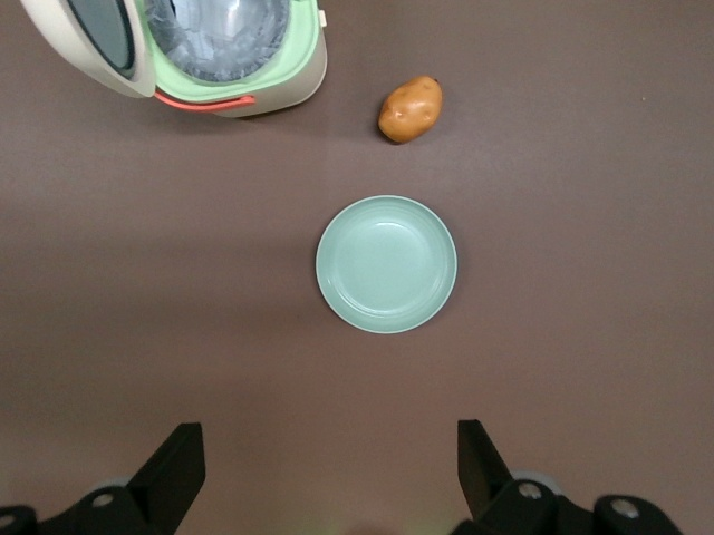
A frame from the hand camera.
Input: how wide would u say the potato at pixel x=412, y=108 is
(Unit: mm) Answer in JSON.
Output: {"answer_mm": 65}
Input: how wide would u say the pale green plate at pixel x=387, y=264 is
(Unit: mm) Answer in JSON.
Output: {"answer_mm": 200}
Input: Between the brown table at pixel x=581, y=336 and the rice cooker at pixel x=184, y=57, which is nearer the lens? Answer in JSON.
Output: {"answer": "rice cooker"}
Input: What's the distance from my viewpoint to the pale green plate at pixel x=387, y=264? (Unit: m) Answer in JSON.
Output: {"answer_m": 0.623}
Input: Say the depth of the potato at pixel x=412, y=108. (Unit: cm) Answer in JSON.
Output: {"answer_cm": 54.1}
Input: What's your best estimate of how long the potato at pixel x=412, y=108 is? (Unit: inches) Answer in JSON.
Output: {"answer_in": 3.6}
